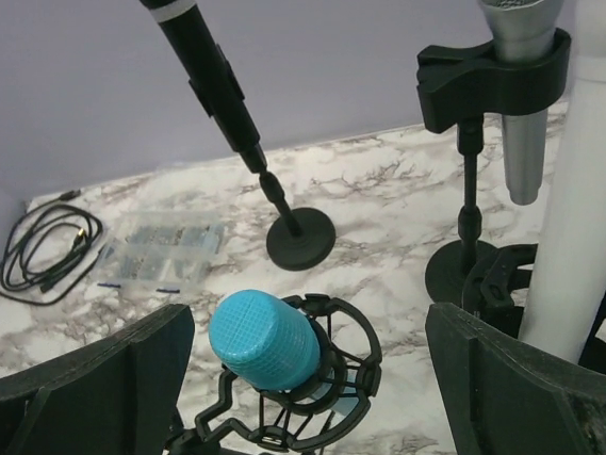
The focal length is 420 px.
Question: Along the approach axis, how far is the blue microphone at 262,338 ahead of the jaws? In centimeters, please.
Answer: Roughly 1.2 centimeters.

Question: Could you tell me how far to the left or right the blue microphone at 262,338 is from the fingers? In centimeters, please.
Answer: Left: 2.2 centimeters.

